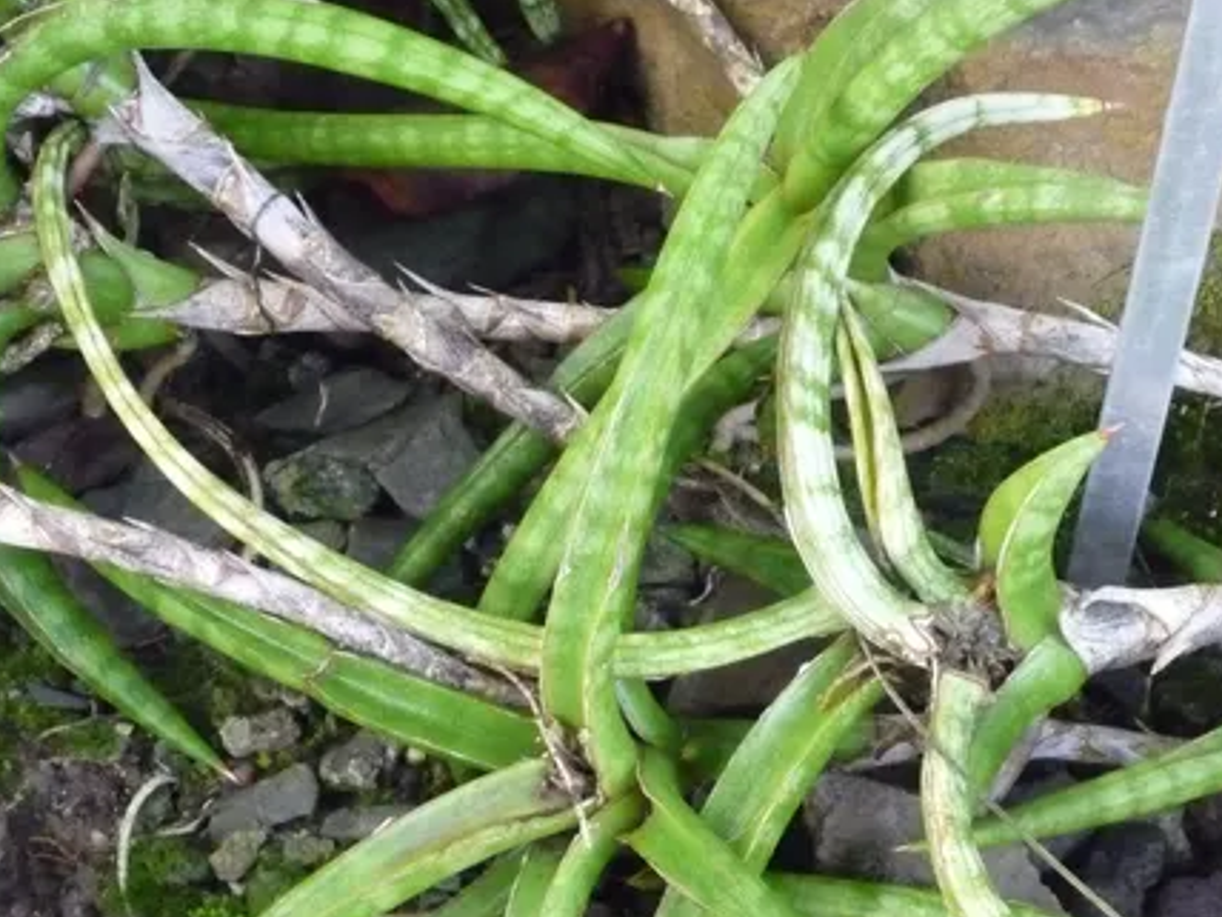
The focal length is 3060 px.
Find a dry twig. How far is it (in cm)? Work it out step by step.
Location: (326, 258)
Edge pixels: (121, 104), (566, 435)
Span in pixels = √((566 − 121)² + (435 − 104)²) = 555 px
Physical span ≈ 11.9 cm
Depth = focal length × physical span / span in pixels = 3060 × 11.9 / 555 = 65.6 cm
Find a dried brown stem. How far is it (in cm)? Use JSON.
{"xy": [87, 541], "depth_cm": 61.4}
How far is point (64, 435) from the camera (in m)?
0.72
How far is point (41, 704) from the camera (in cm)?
69.9
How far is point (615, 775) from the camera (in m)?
0.61
